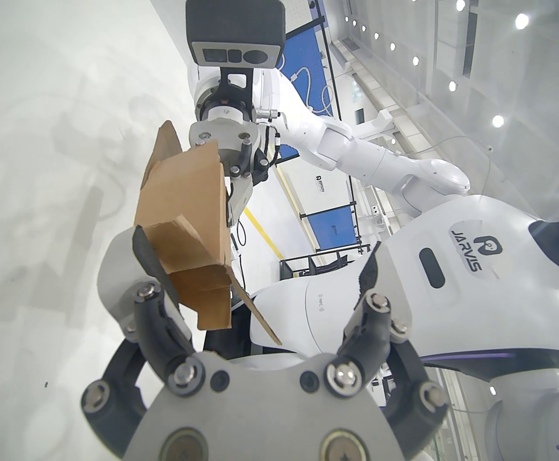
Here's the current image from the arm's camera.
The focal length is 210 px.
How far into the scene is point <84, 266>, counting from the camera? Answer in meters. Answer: From the lens, point <84, 266> is about 0.23 m away.
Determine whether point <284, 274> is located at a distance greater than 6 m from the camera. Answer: no
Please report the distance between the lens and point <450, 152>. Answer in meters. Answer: Point <450, 152> has a depth from the camera of 3.71 m.
